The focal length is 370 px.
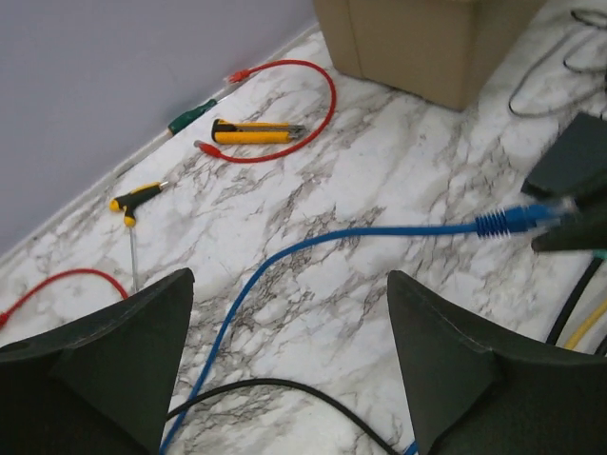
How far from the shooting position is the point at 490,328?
8.8cm

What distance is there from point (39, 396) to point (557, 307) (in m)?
0.367

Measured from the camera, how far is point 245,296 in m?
0.407

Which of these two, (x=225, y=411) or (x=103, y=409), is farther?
(x=225, y=411)

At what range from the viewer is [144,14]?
483 mm

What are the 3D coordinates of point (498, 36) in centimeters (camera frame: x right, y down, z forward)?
(20.8, -20.4, 39.5)

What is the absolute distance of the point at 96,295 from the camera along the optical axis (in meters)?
0.469

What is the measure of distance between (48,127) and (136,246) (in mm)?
203

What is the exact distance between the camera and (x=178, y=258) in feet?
1.508

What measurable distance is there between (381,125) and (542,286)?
0.840 feet

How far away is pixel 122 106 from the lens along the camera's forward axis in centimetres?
54.0

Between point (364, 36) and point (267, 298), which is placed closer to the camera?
point (267, 298)

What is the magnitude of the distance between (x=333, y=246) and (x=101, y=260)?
0.316m

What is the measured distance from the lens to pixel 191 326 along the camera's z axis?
16.08 inches

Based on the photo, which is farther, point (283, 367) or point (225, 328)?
point (225, 328)

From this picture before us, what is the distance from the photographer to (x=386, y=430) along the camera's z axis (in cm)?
30.8

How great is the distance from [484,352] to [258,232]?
0.384m

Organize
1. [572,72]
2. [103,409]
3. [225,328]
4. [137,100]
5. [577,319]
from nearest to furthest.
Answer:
[103,409] → [577,319] → [225,328] → [572,72] → [137,100]

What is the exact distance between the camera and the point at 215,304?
414 mm

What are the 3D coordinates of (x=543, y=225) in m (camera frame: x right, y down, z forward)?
(0.116, -0.001, 0.177)

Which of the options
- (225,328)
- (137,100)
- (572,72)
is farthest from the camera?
(137,100)

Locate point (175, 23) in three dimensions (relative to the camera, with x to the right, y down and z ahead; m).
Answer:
(-0.175, -0.279, 0.511)

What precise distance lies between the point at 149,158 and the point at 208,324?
0.296m
